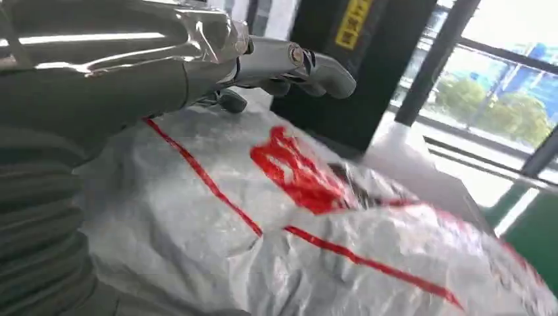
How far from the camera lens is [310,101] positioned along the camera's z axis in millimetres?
379
